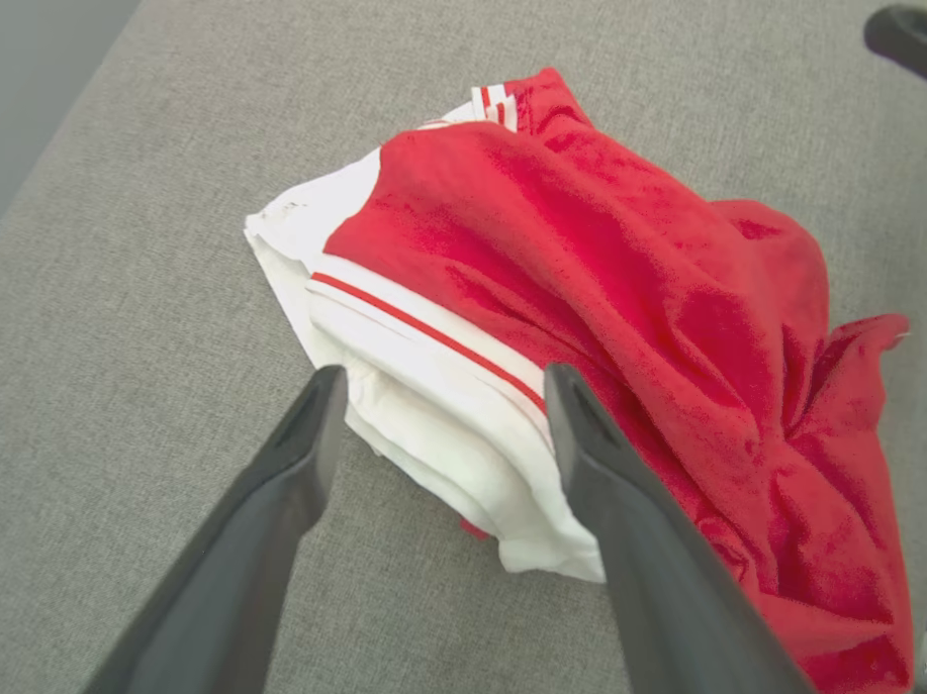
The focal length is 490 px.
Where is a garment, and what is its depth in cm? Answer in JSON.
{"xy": [637, 264], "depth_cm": 14.7}
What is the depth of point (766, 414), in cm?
14.5
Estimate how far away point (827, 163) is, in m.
0.23
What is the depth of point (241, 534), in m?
0.07
